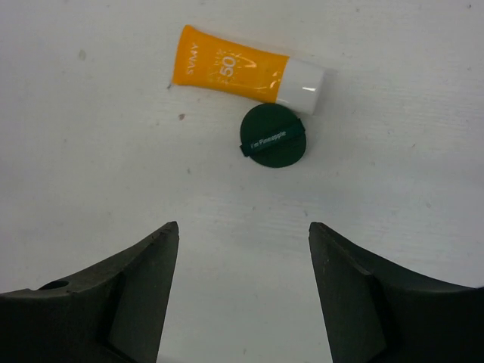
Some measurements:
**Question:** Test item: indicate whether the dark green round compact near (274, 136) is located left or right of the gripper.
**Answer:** Right.

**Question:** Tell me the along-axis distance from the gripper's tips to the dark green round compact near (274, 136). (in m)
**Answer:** Approximately 0.089 m.

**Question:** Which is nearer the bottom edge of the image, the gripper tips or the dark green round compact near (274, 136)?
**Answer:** The gripper tips.

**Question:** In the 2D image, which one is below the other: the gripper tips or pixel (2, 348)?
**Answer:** Pixel (2, 348).

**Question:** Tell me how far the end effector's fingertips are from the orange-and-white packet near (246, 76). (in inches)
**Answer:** Approximately 4.7 in.

